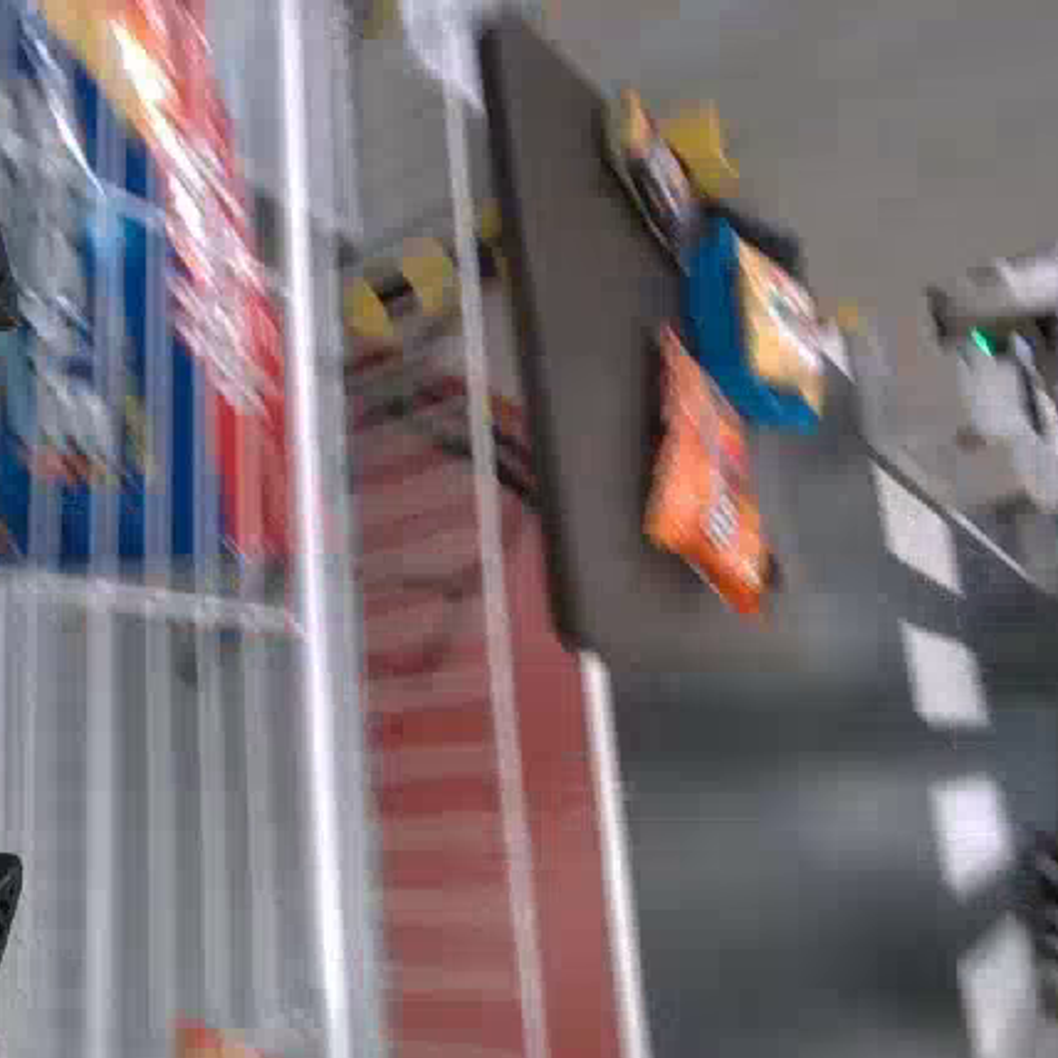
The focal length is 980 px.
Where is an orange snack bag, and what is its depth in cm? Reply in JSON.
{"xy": [703, 517], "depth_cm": 115.0}
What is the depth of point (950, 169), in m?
1.580
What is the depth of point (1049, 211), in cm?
164.8
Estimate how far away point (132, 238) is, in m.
0.417
